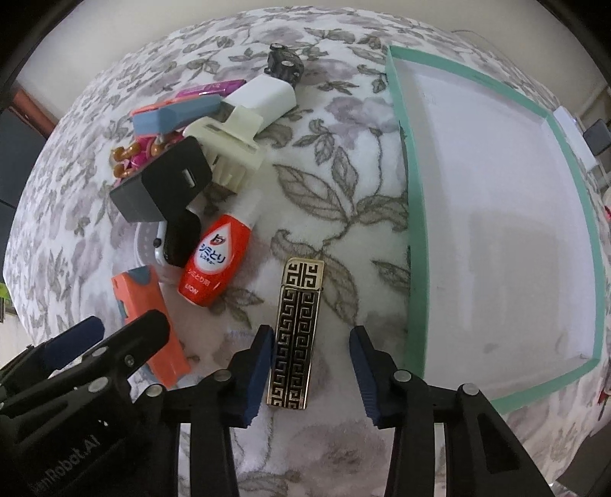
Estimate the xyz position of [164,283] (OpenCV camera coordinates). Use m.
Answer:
(-0.098, 0.009, 0.136)

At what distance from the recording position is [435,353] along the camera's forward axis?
116 mm

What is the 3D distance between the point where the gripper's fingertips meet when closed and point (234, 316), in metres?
0.045

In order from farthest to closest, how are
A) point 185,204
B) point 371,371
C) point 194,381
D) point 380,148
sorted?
point 380,148
point 194,381
point 185,204
point 371,371

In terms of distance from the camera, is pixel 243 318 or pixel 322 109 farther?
pixel 322 109

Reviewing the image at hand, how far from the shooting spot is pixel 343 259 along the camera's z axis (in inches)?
5.17

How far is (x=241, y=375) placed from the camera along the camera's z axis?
3.17 inches

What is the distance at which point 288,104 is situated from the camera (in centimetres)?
14.4

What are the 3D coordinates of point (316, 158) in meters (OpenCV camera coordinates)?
(0.004, -0.075, 0.145)

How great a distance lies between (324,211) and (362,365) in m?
0.089

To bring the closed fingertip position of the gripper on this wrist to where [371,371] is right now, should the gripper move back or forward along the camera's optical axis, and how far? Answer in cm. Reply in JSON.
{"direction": "back", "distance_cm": 5.1}

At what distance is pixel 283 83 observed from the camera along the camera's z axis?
0.131 meters

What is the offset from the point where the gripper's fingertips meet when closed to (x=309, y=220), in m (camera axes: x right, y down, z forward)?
(-0.001, -0.066, 0.008)

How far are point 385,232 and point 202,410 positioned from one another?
0.126 metres

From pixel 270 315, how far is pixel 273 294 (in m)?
0.012

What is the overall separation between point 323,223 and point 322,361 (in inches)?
3.09

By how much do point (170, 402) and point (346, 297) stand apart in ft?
0.328

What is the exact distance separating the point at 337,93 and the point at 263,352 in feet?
0.654

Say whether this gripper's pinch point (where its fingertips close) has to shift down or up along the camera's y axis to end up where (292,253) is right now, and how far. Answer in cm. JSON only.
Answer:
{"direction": "up", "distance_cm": 4.6}

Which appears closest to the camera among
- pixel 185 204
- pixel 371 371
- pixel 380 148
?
pixel 371 371

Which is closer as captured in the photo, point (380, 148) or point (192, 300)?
point (192, 300)

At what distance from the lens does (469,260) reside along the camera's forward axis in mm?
124

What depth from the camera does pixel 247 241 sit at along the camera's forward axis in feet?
0.424

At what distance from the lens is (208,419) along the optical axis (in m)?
0.056

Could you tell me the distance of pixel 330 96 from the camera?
6.16 inches

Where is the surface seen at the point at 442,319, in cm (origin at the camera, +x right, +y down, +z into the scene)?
(7.7, 2.9, 11.9)
